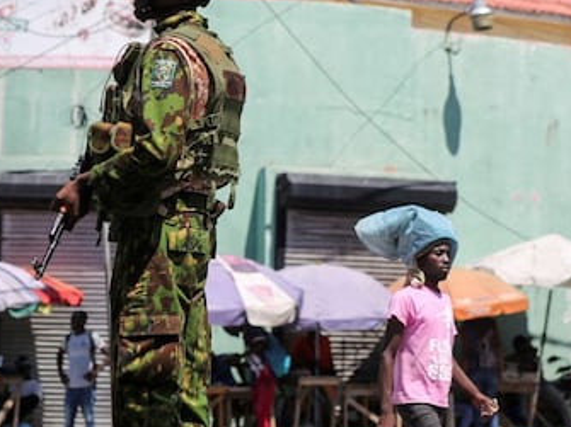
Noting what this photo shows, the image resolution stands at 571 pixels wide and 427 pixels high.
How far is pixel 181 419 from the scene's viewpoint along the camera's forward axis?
724cm

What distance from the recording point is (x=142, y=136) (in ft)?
23.0

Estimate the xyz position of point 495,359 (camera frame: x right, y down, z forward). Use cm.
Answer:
(263, 184, 2612)

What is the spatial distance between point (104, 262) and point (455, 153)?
6779 mm

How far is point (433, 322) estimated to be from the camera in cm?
1093

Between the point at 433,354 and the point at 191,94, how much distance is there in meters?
4.11

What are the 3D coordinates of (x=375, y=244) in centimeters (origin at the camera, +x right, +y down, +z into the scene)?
(49, 17, 1126)

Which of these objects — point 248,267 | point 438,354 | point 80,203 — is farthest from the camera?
point 248,267

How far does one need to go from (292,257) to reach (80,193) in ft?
63.5

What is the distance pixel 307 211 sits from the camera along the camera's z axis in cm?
2654

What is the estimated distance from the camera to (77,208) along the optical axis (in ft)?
22.7

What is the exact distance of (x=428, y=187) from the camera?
26932 millimetres

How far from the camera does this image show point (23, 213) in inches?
1001

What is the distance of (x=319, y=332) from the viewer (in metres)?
25.2

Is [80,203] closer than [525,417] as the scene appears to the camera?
Yes

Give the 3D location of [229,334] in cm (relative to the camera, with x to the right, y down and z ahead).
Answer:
(-68, 145, 2492)

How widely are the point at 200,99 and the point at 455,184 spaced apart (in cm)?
2030

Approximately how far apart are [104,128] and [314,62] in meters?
19.7

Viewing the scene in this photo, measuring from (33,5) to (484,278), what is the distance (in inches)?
255

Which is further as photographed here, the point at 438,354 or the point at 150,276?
the point at 438,354

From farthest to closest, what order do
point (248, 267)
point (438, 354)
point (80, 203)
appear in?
point (248, 267), point (438, 354), point (80, 203)

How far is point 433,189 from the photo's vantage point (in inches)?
1060
